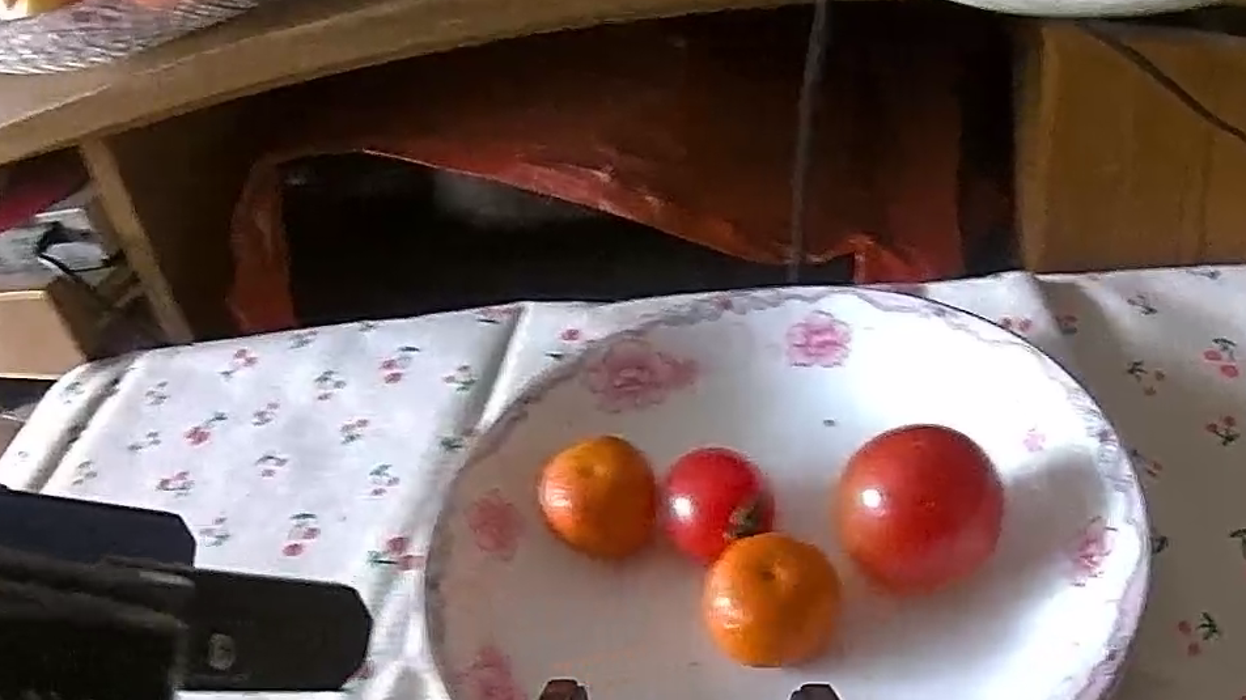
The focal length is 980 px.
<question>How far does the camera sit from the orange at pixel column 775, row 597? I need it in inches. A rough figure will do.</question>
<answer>9 inches</answer>
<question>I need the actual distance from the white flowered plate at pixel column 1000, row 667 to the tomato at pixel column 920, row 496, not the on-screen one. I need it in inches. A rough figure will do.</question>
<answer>2 inches</answer>
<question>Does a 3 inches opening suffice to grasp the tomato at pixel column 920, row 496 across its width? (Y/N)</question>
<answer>Y</answer>
